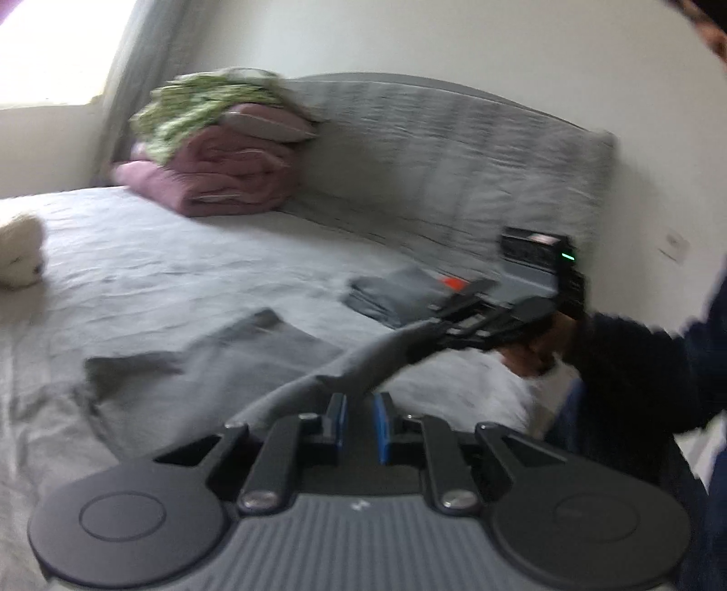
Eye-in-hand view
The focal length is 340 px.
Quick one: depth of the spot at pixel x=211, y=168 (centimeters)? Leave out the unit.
96.1

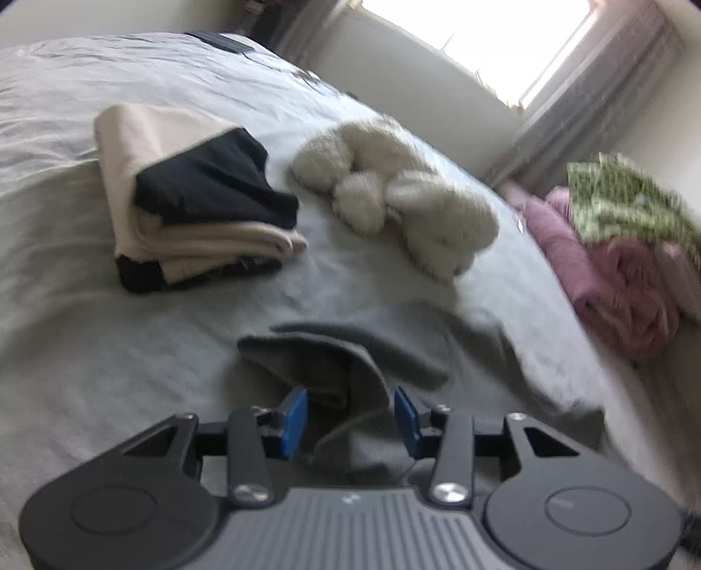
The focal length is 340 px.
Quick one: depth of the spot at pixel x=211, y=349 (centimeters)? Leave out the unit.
18.6

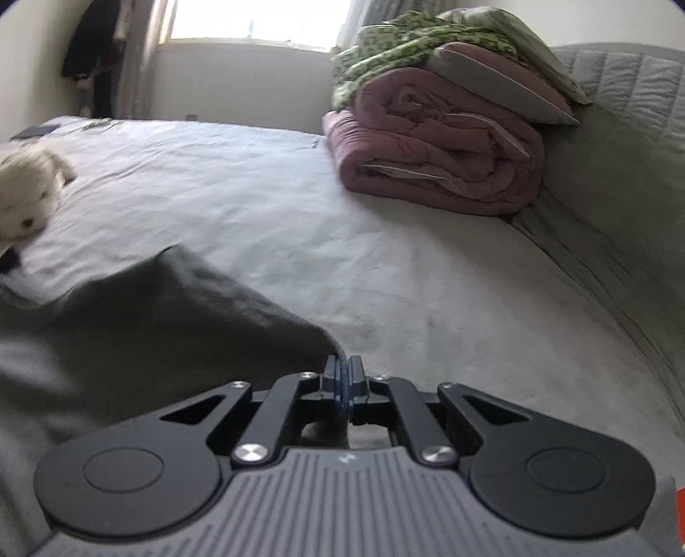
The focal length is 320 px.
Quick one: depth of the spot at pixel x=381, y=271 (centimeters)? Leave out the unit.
38.9

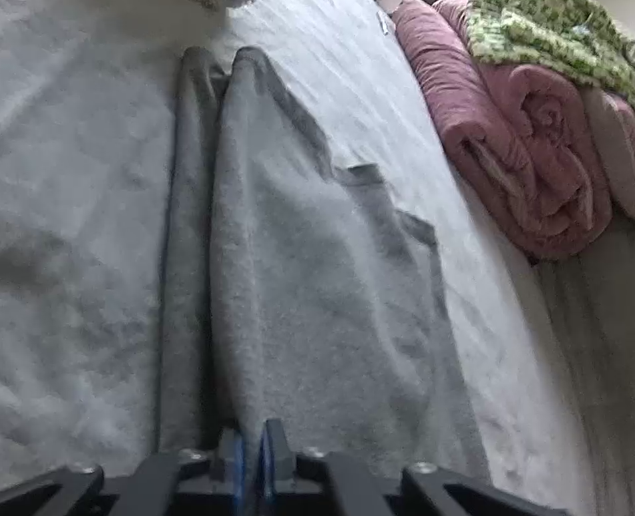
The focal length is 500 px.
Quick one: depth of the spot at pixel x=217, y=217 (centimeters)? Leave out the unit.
21.0

